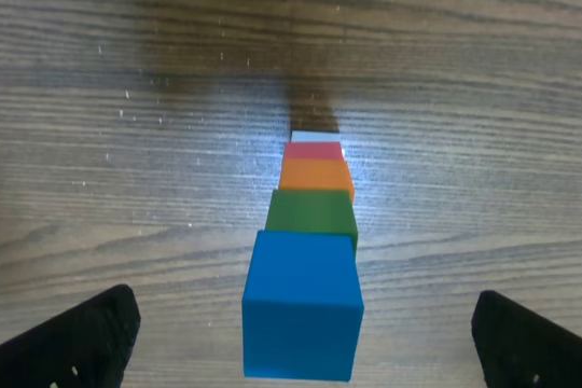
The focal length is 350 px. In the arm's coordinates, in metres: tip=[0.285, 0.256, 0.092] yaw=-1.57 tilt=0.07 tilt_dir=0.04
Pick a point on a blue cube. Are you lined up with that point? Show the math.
Blue cube: at (304, 302)
Where the gripper would land: (304, 306)
Gap right in the image ≈ 0.000 m
Gap up in the image ≈ 0.010 m
Image right, in the arm's axes = (cos(yaw), sin(yaw)) = (cos(-1.57), sin(-1.57)) = (0.001, -1.000)
Image up, in the arm's axes = (-sin(yaw), cos(yaw)) = (1.000, 0.001)
Move = gap right × image right + gap up × image up = 0.000 × (0.001, -1.000) + 0.010 × (1.000, 0.001) = (0.010, 0.000) m
New position = tip + move = (0.285, 0.256) + (0.010, 0.000) = (0.295, 0.256) m
Length of the move = √(0.010² + 0.000²) = 0.010 m
Lined up (within 0.02 m)? 0.010 < 0.02, so yes
